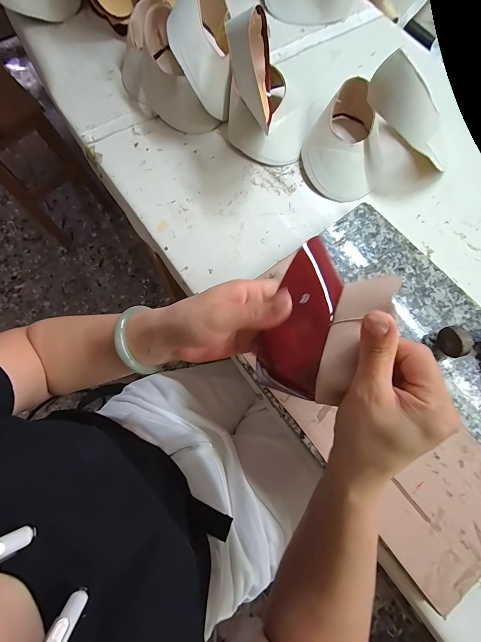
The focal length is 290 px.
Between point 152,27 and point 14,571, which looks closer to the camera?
point 14,571

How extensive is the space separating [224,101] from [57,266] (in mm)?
1042

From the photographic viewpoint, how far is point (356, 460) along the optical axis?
19.2 centimetres

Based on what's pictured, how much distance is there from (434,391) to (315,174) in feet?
1.23

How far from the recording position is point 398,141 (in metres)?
0.47

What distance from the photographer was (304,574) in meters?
0.24

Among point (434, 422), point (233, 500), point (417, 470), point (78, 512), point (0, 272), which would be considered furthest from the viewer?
point (0, 272)

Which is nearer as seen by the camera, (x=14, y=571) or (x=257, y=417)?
(x=14, y=571)

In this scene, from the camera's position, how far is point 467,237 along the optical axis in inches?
16.53

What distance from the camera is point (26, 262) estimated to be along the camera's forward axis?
47.75 inches

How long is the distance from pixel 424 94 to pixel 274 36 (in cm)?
33.2

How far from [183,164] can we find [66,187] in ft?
3.74

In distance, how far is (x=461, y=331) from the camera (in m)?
0.32

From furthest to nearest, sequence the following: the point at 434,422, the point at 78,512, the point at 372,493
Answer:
the point at 78,512, the point at 372,493, the point at 434,422

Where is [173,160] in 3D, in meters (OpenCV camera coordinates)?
(-0.107, -0.256, 0.461)

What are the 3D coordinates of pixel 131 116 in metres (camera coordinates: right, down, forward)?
(-0.183, -0.342, 0.482)

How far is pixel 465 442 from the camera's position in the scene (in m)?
0.32

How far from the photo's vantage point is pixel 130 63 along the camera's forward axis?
1.625 feet

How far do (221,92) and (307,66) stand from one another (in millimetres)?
208

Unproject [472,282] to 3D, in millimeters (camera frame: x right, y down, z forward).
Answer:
(321, -53, 399)

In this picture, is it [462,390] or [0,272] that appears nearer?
[462,390]

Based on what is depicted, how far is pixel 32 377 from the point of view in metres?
0.29

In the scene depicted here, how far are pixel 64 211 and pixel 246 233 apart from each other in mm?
1225
